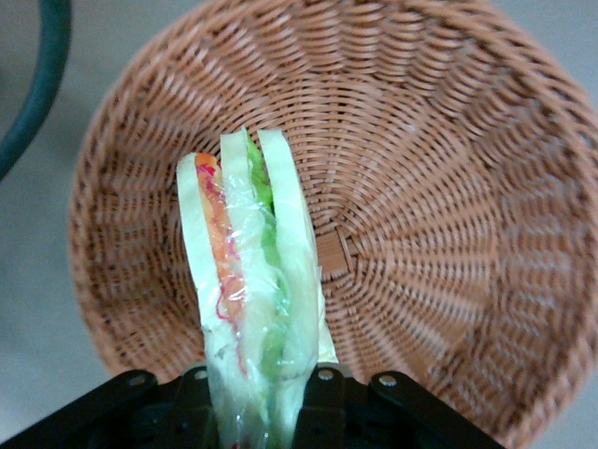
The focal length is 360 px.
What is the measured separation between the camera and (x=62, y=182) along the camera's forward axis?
260 mm

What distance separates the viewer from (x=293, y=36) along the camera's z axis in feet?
0.627

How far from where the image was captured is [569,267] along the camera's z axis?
0.184 metres

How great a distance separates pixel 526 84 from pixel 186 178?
15.6 centimetres

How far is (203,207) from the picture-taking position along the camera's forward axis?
0.133 meters

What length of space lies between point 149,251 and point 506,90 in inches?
8.88

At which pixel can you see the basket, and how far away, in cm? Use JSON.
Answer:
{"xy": [448, 187], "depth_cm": 21.3}

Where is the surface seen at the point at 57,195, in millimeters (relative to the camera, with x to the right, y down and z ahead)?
(-178, -24, 263)

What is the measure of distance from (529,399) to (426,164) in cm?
14.0

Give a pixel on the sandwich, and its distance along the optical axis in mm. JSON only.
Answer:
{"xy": [249, 281], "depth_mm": 123}

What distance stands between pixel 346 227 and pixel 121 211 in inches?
5.43

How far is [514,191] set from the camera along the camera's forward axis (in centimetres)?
20.4

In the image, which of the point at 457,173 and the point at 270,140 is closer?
the point at 270,140

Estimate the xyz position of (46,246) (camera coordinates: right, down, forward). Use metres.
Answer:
(-0.192, 0.013, 0.271)

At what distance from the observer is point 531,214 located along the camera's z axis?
0.199 m

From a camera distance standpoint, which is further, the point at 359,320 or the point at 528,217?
the point at 359,320

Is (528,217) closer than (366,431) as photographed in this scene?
No

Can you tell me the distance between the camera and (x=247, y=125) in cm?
22.5

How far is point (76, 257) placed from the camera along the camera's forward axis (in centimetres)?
21.0
